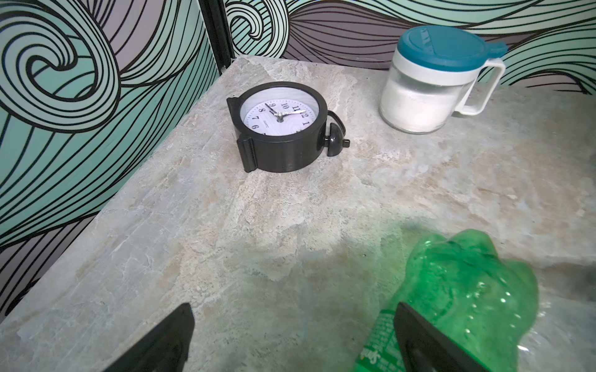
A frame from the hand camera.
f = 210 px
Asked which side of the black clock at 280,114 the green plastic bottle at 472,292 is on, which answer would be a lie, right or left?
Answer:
left
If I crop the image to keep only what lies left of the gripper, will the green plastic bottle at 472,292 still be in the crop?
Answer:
no
